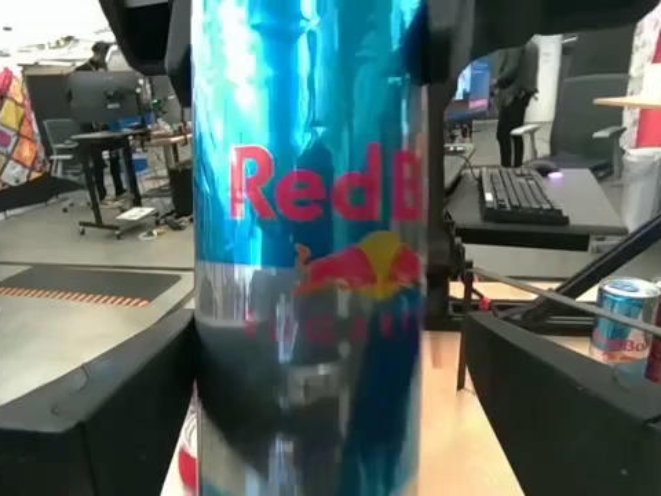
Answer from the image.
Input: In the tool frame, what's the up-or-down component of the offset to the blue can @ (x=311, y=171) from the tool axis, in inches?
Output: 1.6 up
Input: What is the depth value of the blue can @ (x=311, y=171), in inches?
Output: 3.3
